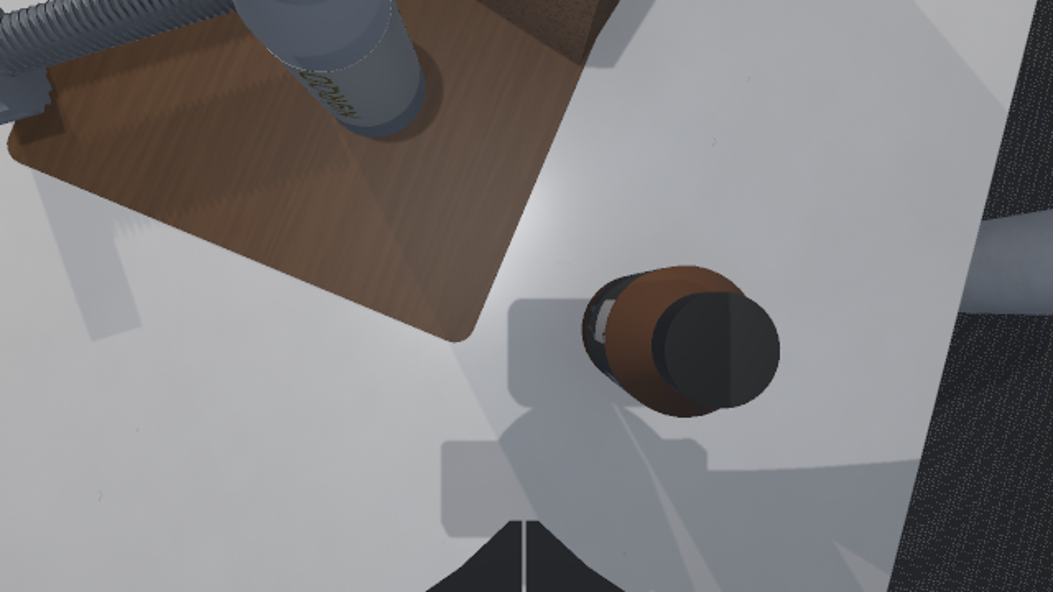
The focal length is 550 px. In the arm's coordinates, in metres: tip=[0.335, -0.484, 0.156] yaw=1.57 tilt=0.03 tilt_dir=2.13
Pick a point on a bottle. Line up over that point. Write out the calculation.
Bottle: pixel (681, 341)
Spot straight below the gripper: (516, 428)
Error right in the picture: about 0.041 m
Error up in the picture: about 0.044 m
Picture right, in the arm's axes = (cos(yaw), sin(yaw)) = (cos(1.57), sin(1.57)) = (0.001, 1.000)
Picture up, in the arm's axes = (-sin(yaw), cos(yaw)) = (-1.000, 0.001)
Move = error right * picture right + error up * picture up = 0.041 * (0.001, 1.000) + 0.044 * (-1.000, 0.001) = (-0.044, 0.041) m
New position = tip + move = (0.335, -0.484) + (-0.044, 0.041) = (0.291, -0.443) m
Distance to move = sqrt((-0.044)^2 + 0.041^2) = 0.060 m
Lined up to begin with (within 0.02 m)? 0.060 >= 0.02, so no
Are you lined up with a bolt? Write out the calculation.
Bolt: pixel (79, 37)
Spot straight below the gripper: (516, 428)
Error right in the picture: about -0.162 m
Error up in the picture: about 0.152 m
Picture right, in the arm's axes = (cos(yaw), sin(yaw)) = (cos(1.57), sin(1.57)) = (0.001, 1.000)
Picture up, in the arm's axes = (-sin(yaw), cos(yaw)) = (-1.000, 0.001)
Move = error right * picture right + error up * picture up = -0.162 * (0.001, 1.000) + 0.152 * (-1.000, 0.001) = (-0.152, -0.162) m
New position = tip + move = (0.335, -0.484) + (-0.152, -0.162) = (0.183, -0.646) m
Distance to move = sqrt((-0.152)^2 + (-0.162)^2) = 0.222 m
Lined up (within 0.02 m)? 0.222 >= 0.02, so no
